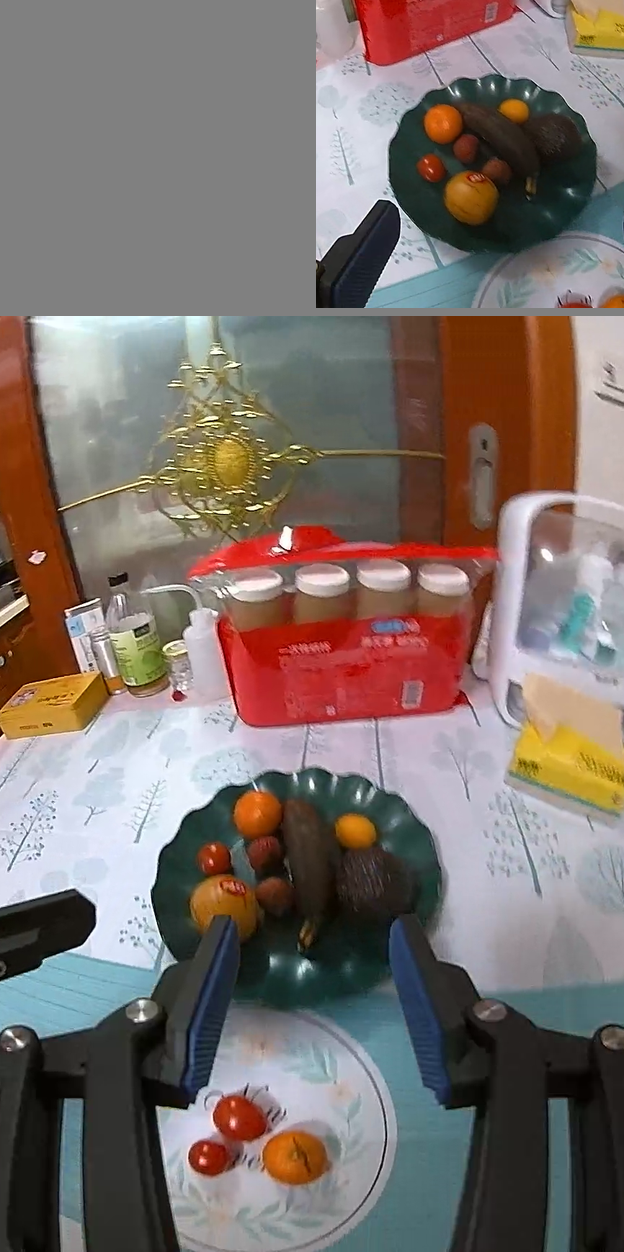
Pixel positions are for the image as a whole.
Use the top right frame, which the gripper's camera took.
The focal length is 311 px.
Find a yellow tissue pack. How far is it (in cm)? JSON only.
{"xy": [609, 27], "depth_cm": 47.8}
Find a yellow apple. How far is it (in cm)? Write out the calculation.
Pixel: (471, 197)
Endpoints: (444, 187), (495, 207)
Apparent size = √((495 − 444)² + (207 − 187)²) = 55 px
Actual size ≈ 5.3 cm
Depth = focal length × actual size / apparent size = 311 × 5.3 / 55 = 30.0 cm
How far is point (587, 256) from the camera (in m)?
0.301
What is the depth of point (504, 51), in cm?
50.8
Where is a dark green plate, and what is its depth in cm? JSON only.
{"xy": [563, 208], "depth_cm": 31.9}
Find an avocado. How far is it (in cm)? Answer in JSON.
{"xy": [553, 135], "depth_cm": 33.3}
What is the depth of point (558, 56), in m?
0.506
